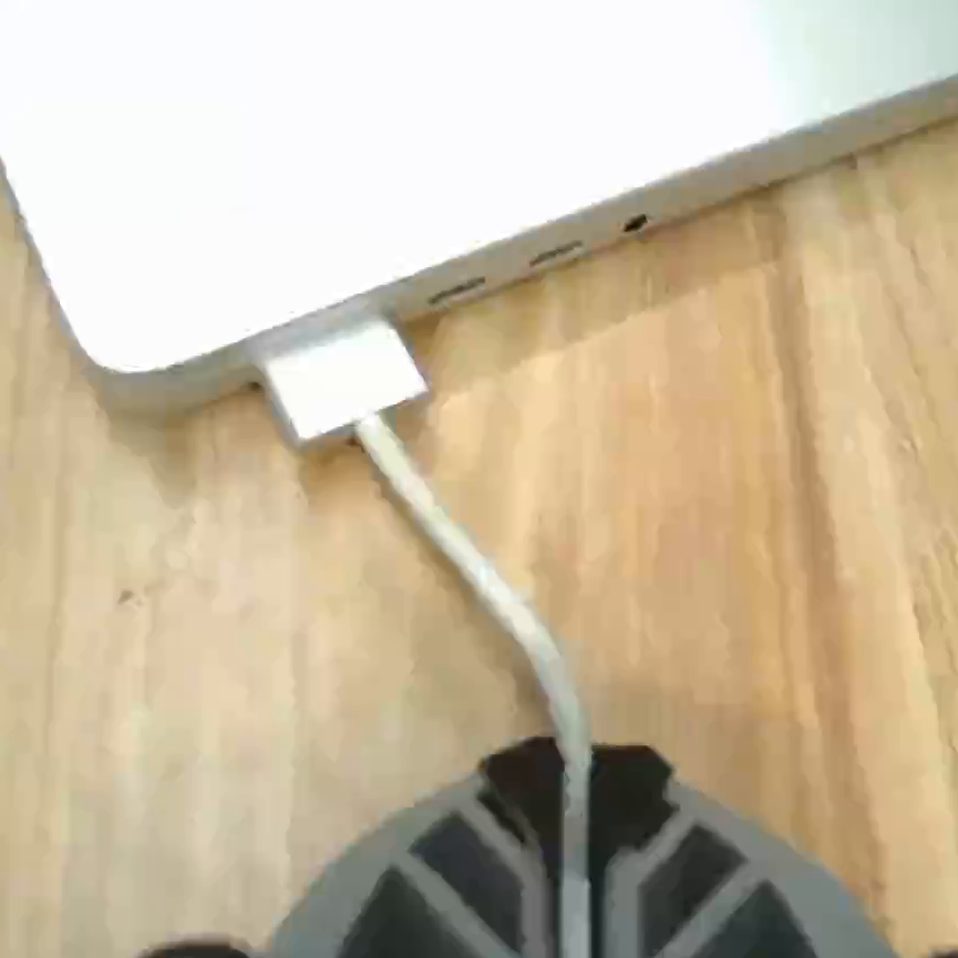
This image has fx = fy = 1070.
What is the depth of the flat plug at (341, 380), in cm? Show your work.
Real size ≈ 1.8 cm
Edges: (273, 408), (410, 353)
Size in pixels = √((410 − 273)² + (408 − 353)²) = 148 px
Distance = focal length × real size / size in pixels = 1070 × 1.8 / 148 = 13.0 cm
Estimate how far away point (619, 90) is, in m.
0.152
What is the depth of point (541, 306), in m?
0.155
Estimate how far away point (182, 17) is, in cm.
14.1
